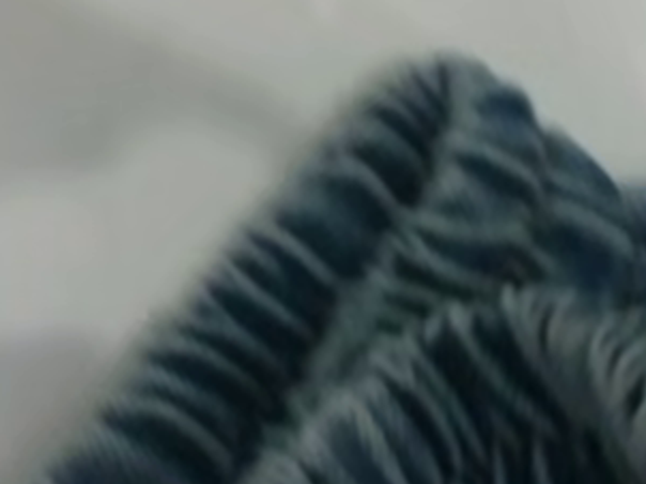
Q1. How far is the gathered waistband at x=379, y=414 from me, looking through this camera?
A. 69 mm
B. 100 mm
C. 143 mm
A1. C. 143 mm

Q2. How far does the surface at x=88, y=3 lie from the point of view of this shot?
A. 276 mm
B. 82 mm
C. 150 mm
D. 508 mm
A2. C. 150 mm

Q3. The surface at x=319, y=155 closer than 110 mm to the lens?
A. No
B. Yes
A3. A. No

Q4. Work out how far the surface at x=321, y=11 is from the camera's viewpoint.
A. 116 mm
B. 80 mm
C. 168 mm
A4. C. 168 mm

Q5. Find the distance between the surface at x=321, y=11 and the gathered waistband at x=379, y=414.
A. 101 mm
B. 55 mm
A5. B. 55 mm

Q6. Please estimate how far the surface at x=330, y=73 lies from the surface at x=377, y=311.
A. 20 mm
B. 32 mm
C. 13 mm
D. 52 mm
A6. B. 32 mm

